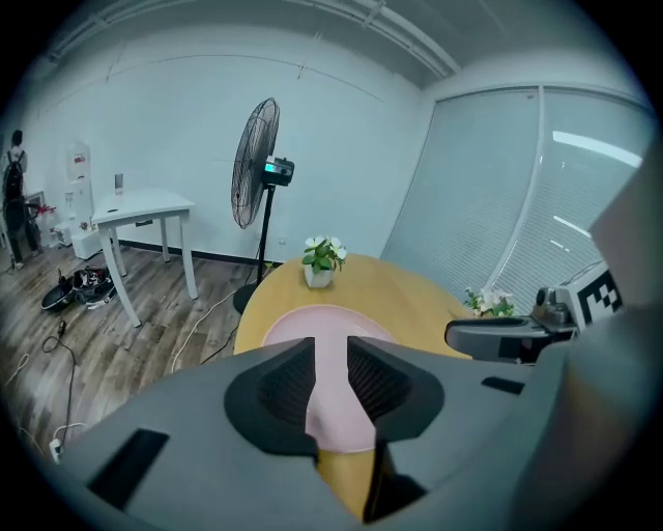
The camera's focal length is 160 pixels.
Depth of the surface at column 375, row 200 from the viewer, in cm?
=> 150.4 centimeters
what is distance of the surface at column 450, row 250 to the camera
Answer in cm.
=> 100.6 centimeters
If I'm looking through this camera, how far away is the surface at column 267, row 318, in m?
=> 0.295 meters
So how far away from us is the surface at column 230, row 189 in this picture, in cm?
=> 124.7 centimeters
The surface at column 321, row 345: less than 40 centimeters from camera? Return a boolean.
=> true
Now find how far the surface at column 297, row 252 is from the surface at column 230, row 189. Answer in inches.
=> 36.8 inches
